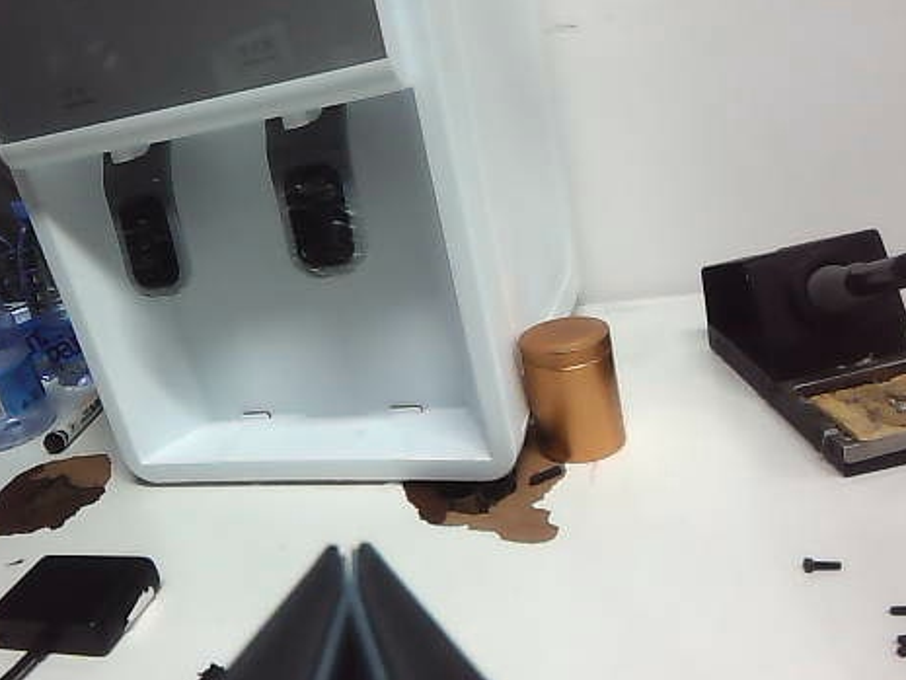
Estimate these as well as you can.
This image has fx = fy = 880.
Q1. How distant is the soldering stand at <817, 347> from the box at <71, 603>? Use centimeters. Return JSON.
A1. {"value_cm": 39.1}

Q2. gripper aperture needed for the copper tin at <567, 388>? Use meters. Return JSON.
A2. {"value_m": 0.044}

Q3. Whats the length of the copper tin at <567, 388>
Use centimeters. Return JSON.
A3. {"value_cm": 7.6}

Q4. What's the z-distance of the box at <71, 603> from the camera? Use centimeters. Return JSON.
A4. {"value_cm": 42.1}

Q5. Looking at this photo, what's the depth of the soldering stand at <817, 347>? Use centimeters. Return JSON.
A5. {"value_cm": 45.4}

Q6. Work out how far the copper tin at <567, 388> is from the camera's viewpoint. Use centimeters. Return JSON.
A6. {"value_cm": 44.7}

